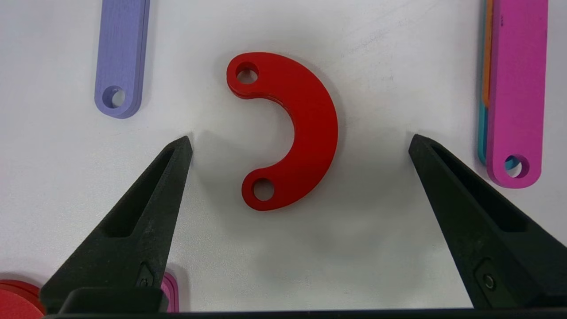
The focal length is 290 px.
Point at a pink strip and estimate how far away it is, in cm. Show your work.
Location: (514, 138)
Edges: (490, 92), (544, 94)
Apparent span = √((544 - 490)² + (94 - 92)²) = 54 px
Real span ≈ 2.1 cm
Depth = focal length · real span / apparent span = 290 · 2.1 / 54 = 11.3 cm
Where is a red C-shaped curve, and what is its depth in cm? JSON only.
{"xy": [286, 84], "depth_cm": 12.1}
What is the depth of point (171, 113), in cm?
12.9
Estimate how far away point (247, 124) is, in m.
0.128
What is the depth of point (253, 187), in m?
0.124
